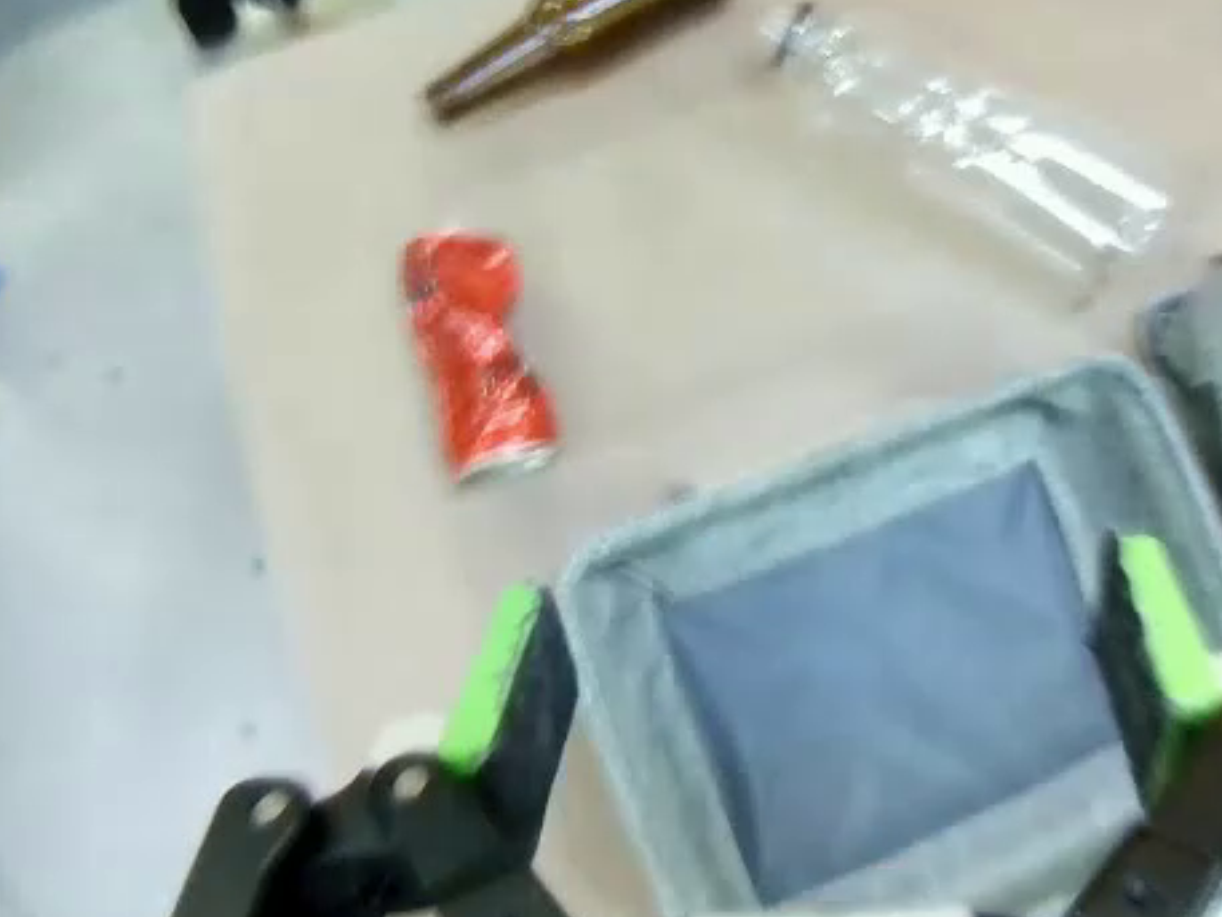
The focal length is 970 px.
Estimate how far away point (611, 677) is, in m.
0.38
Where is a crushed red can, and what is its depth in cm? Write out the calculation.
Pixel: (458, 274)
Opposite edges: (450, 233), (507, 472)
Span in the image = √((507 - 450)² + (472 - 233)²) = 246 px
True span ≈ 11.8 cm
Depth = focal length × true span / span in the image = 970 × 11.8 / 246 = 46.5 cm
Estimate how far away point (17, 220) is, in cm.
148.6
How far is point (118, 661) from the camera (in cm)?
124.0
